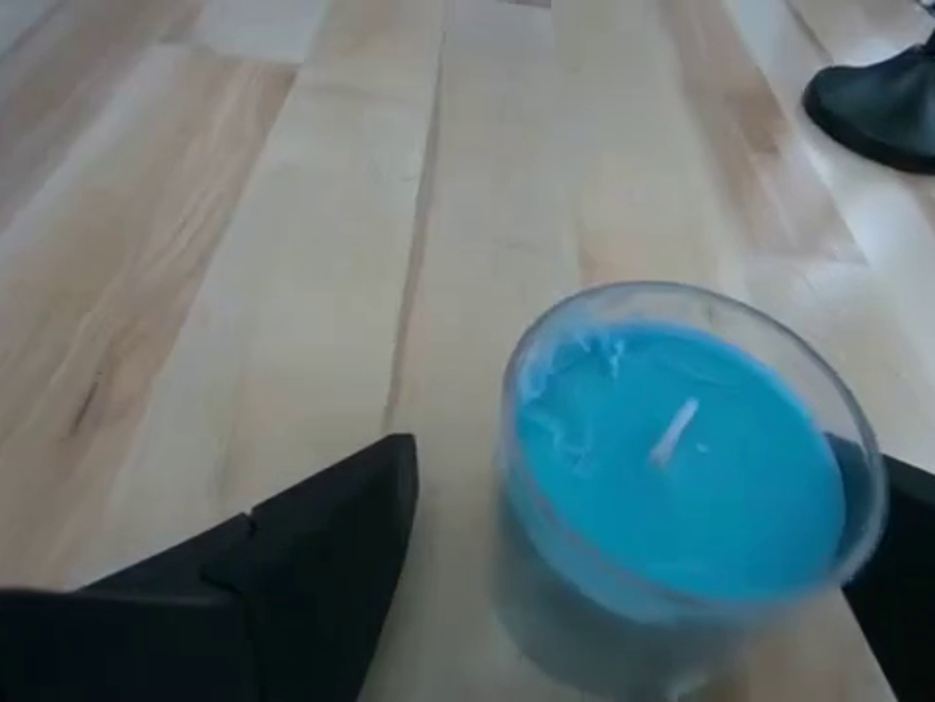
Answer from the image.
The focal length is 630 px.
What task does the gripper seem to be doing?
It seems to be picking up or placing a candle in a glass on a wooden surface.

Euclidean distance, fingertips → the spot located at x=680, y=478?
Roughly 28 millimeters.

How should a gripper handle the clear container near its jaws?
Grip its sides gently and keep it upright, since it looks like glass and could break.

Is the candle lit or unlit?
Unlit

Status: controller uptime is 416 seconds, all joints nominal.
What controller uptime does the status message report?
416 seconds

